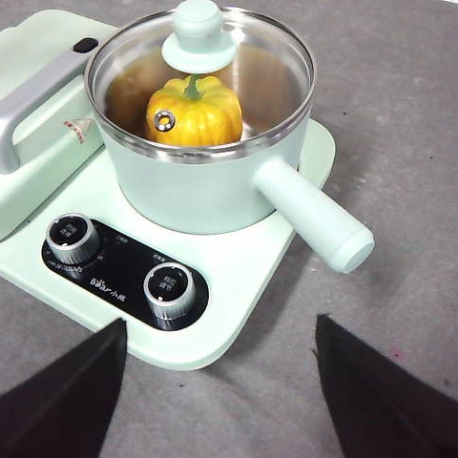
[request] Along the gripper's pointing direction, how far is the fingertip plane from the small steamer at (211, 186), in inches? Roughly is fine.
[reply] Estimated 7 inches.
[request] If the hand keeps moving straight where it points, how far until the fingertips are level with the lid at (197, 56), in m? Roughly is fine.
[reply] 0.19 metres more.
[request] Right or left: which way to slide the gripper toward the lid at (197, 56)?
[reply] Left, I think.
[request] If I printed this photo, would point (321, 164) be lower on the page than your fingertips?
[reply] No.
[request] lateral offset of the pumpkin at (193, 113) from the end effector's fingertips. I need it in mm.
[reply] For the pumpkin at (193, 113): 21 millimetres to the left.
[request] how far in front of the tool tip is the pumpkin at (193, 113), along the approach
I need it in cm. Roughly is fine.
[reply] Approximately 24 centimetres.
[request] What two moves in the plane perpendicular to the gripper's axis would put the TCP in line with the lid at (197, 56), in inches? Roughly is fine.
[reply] The in-plane displacement from the gripper axis to the lid at (197, 56) amounts to 1 inch to the left and 3 inches up.
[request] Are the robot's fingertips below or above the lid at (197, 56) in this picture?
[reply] In the picture, the robot's fingertips are below the lid at (197, 56).
